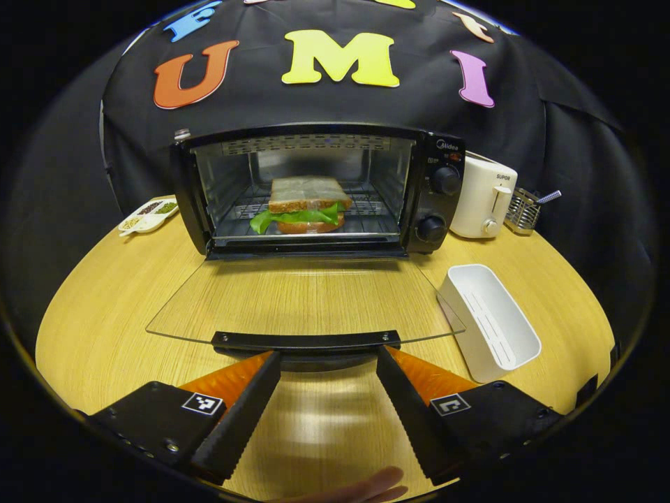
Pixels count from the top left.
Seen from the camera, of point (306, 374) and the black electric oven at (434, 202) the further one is the black electric oven at (434, 202).
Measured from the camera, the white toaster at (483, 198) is 29 cm away.
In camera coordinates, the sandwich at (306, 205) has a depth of 27 cm.
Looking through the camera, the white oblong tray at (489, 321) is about 20 cm away.
